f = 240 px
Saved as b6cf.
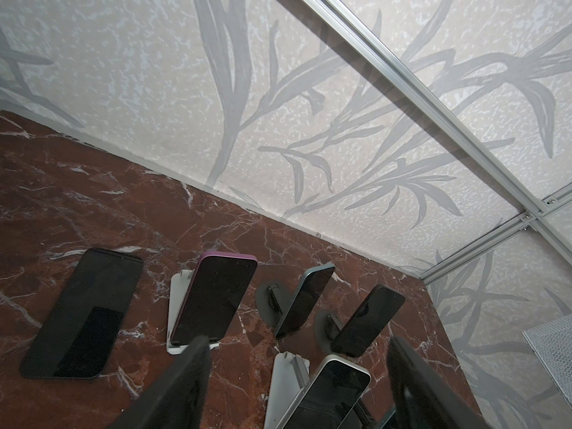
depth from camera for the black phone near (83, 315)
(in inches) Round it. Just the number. 12
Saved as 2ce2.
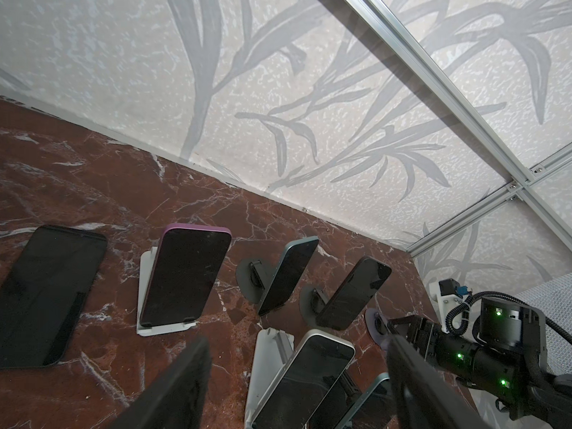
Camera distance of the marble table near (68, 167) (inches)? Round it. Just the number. 15
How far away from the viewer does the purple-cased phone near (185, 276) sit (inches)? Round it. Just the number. 11
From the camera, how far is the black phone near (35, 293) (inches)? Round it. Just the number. 11
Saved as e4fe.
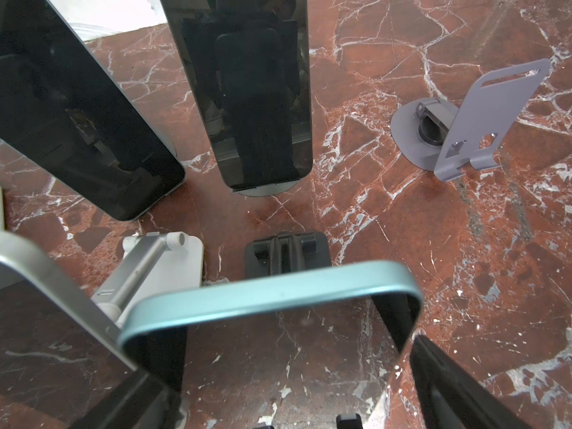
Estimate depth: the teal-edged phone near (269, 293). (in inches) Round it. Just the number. 2
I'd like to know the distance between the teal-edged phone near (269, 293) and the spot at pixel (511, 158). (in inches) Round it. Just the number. 11
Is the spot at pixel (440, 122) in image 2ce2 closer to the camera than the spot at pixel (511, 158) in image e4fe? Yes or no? no
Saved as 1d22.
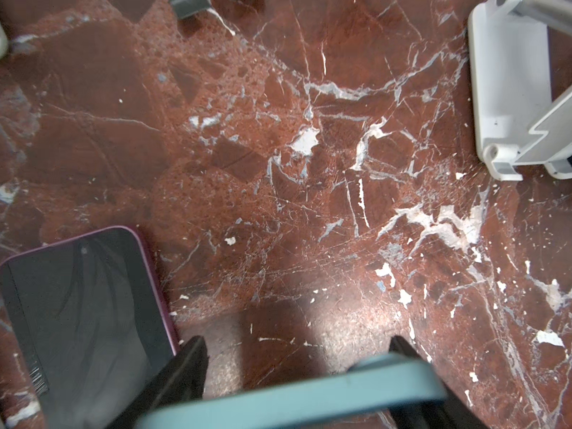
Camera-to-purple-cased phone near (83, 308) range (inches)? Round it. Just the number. 5
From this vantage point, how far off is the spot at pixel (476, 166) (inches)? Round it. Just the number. 7
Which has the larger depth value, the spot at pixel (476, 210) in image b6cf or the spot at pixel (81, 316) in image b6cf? spot at pixel (476, 210) in image b6cf
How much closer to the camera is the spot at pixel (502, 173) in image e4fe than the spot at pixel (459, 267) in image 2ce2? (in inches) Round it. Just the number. 21
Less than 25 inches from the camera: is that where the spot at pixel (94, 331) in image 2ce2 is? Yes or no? yes
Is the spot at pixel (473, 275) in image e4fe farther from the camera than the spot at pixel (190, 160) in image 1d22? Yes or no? yes
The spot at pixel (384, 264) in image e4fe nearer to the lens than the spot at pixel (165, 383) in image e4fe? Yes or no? yes
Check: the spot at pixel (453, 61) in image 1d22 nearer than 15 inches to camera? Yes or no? yes
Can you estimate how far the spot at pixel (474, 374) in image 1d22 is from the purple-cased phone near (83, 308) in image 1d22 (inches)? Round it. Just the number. 10
